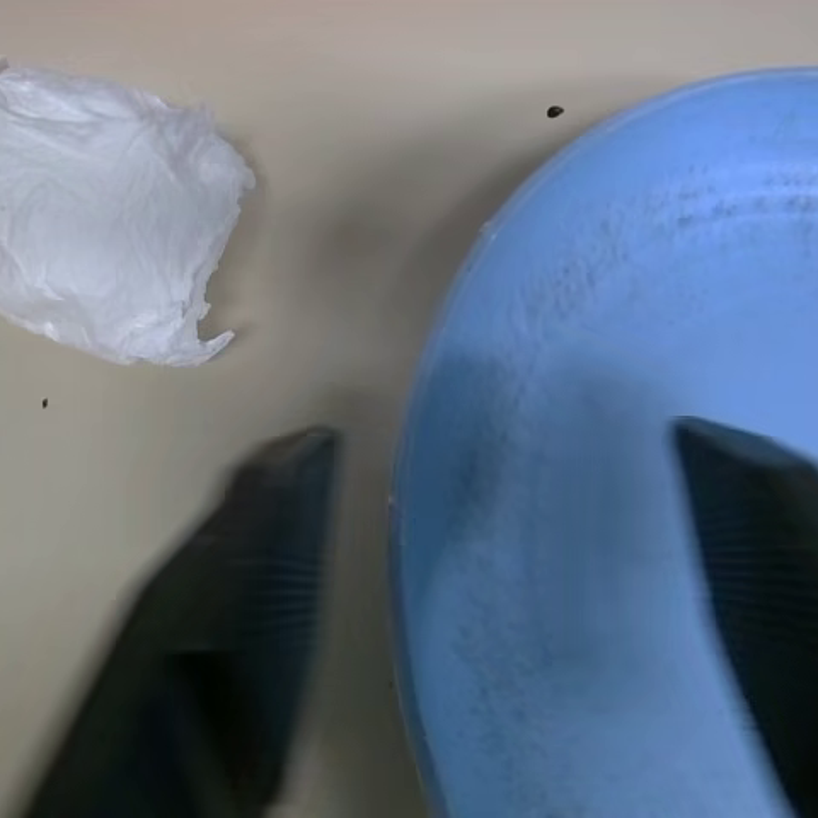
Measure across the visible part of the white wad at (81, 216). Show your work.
Real span: about 5.0 cm
Edge pixels: (45, 336), (121, 87)
Span in the image = sqrt((121 - 45)^2 + (336 - 87)^2) = 260 px
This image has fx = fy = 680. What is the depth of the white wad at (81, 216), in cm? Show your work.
Distance = focal length * real span / span in the image = 680 * 5.0 / 260 = 13.1 cm
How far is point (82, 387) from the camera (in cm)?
13.7
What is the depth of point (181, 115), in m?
0.131
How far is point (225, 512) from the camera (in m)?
0.074
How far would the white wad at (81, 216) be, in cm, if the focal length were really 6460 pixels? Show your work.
Distance = focal length * real span / span in the image = 6460 * 5.0 / 260 = 124.2 cm
